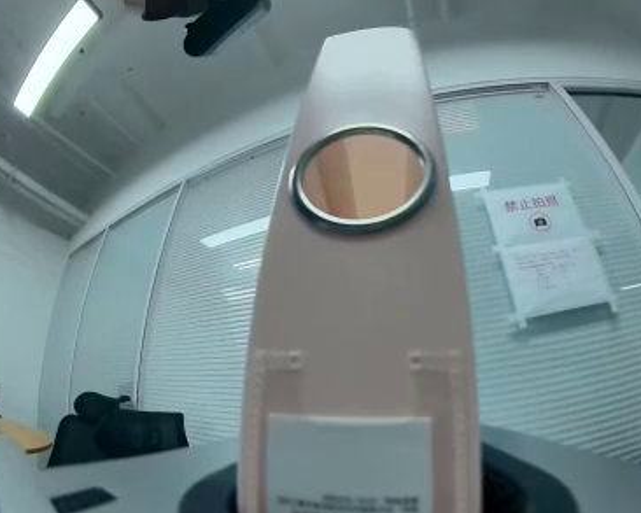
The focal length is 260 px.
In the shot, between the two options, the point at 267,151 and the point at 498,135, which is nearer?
the point at 498,135

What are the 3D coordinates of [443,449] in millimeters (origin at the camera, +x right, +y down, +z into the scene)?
(29, 48, 51)

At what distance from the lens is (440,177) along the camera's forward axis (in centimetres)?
8.9

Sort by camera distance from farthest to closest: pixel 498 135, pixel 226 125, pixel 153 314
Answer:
pixel 226 125 > pixel 153 314 > pixel 498 135

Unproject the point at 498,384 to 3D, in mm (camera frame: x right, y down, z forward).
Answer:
(462, 337, 543)

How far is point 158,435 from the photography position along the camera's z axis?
763 mm

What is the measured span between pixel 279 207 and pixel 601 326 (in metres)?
0.891

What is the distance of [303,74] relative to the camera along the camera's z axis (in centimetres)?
177.1

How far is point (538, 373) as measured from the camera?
0.503 metres

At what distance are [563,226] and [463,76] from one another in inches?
39.37

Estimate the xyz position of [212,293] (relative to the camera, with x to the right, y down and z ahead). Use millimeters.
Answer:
(-472, 152, 1143)

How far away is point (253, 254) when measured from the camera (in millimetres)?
1132

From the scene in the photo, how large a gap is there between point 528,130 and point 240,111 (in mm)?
1830

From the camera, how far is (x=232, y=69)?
2184 millimetres

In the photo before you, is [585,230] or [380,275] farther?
[585,230]

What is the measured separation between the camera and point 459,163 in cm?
90.8

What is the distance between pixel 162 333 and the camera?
3.928 feet

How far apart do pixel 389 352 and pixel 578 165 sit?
3.863ft

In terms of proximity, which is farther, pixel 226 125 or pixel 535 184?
pixel 226 125

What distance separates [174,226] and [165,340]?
0.691 metres

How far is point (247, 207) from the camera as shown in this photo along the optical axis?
1299 mm

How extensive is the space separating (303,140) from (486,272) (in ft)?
2.527

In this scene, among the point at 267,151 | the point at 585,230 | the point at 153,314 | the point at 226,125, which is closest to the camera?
the point at 585,230
